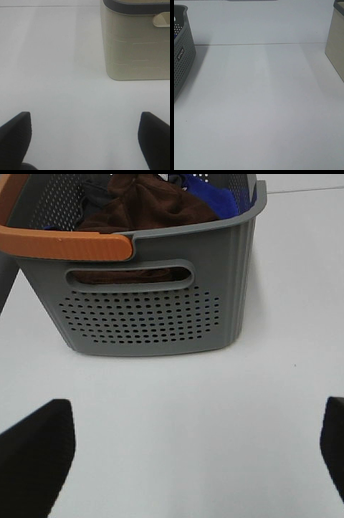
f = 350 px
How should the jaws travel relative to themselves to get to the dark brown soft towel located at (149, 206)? left by 5.3 centimetres, up by 6.0 centimetres and forward by 35.2 centimetres
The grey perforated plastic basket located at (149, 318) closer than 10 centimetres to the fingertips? no
